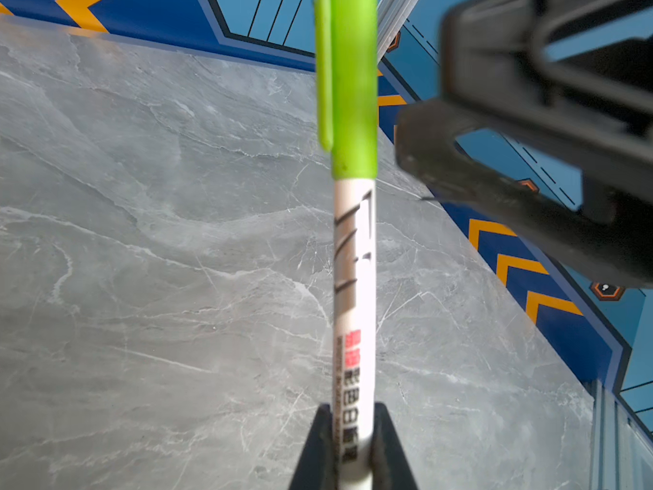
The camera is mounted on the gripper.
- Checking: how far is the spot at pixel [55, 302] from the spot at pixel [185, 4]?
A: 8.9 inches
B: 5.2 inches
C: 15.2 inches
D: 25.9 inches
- C
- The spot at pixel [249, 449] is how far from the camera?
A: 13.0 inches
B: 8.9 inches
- B
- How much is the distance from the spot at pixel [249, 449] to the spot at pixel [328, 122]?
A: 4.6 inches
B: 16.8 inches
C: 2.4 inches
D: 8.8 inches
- D
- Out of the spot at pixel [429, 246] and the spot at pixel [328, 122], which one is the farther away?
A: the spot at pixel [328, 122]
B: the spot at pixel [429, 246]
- B
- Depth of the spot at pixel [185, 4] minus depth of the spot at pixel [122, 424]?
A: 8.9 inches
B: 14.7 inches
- A
